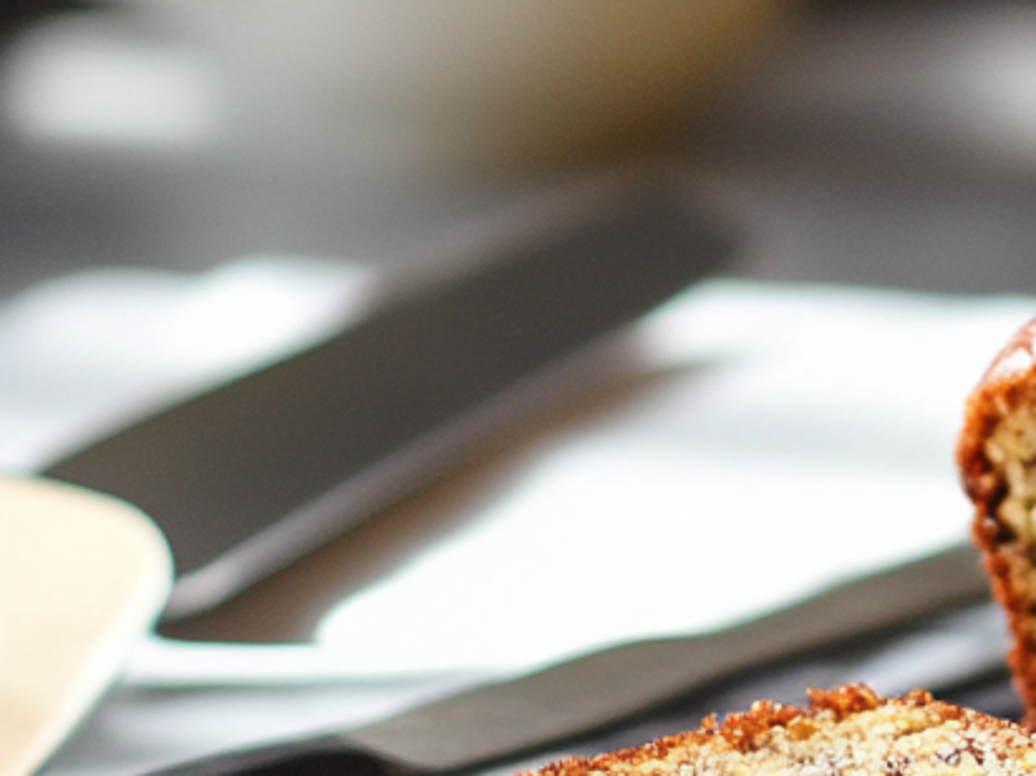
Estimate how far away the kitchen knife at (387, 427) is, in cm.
136.9
